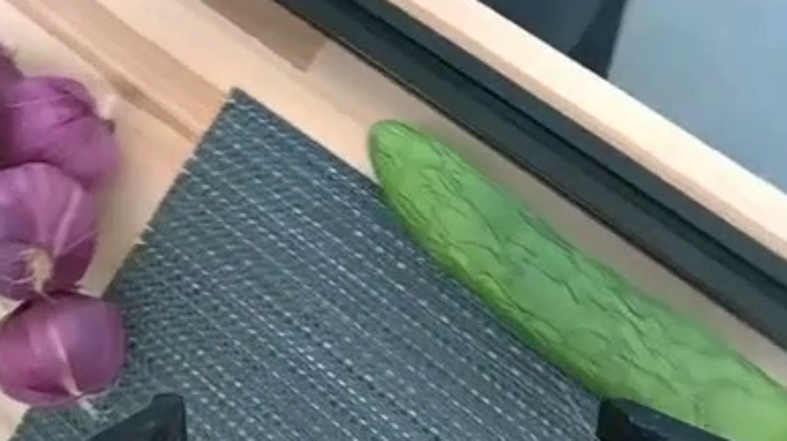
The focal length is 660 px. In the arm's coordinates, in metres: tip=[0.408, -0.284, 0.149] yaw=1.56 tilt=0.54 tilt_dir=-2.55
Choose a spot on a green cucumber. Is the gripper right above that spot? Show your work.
Green cucumber: at (570, 295)
Going straight down, the gripper lands at: (495, 386)
Error right in the image ≈ 0.028 m
Error up in the image ≈ 0.031 m
Image right, in the arm's axes = (cos(yaw), sin(yaw)) = (cos(1.56), sin(1.56)) = (0.011, 1.000)
Image up, in the arm's axes = (-sin(yaw), cos(yaw)) = (-1.000, 0.011)
Move = error right × image right + error up × image up = 0.028 × (0.011, 1.000) + 0.031 × (-1.000, 0.011) = (-0.031, 0.028) m
Goal = tip + move = (0.408, -0.284) + (-0.031, 0.028) = (0.377, -0.256) m
Distance to move = √((-0.031)² + 0.028²) = 0.042 m
Lined up (within 0.02 m)? 0.042 ≥ 0.02, so no
